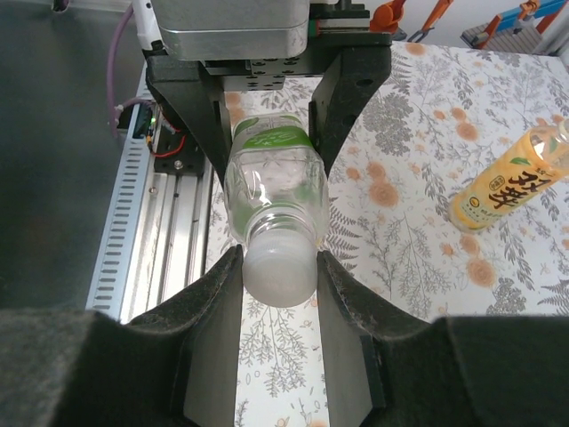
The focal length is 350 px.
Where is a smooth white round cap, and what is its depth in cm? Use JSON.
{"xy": [279, 264], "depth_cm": 13.5}
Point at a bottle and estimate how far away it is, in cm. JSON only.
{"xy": [277, 205], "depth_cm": 16.4}
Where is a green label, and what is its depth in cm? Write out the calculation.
Position in the image: (287, 135)
Endpoints: (250, 138), (307, 136)
Size in the image = √((307 - 250)² + (138 - 136)²) = 57 px
Real size ≈ 3.5 cm
Depth = focal length · real size / size in the image = 350 · 3.5 / 57 = 21.5 cm
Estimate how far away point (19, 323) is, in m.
0.034
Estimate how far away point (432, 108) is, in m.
0.628
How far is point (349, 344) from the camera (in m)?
0.076
